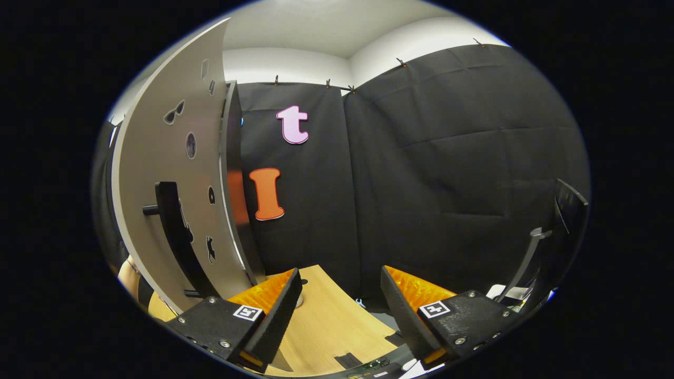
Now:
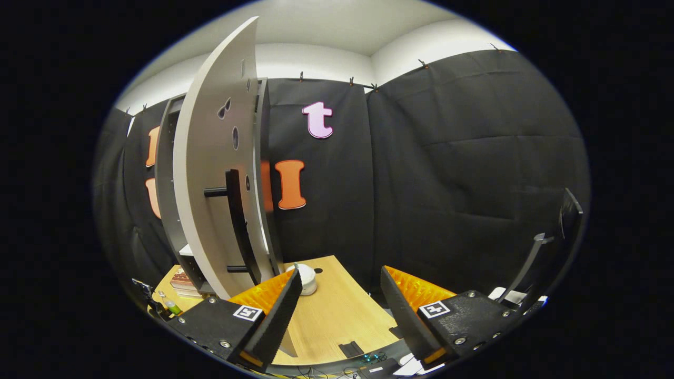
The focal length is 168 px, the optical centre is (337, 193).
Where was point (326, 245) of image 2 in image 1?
[309, 255]
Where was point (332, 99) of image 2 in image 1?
[308, 103]
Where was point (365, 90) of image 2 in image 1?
[342, 93]
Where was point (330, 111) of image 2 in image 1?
[306, 115]
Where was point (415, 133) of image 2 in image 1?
[394, 134]
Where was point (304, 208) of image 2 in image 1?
[283, 217]
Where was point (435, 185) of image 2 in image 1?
[418, 186]
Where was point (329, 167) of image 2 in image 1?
[306, 173]
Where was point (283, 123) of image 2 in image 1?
[257, 129]
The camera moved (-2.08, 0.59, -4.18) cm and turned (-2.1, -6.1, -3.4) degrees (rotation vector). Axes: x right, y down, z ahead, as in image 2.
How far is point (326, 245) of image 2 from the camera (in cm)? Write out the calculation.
In image 1: (309, 255)
Lens distortion: too large to triangulate
Depth by eye ≈ 107.9 cm
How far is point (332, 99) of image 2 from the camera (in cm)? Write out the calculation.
In image 1: (308, 103)
Lens distortion: too large to triangulate
Depth by eye ≈ 103.2 cm
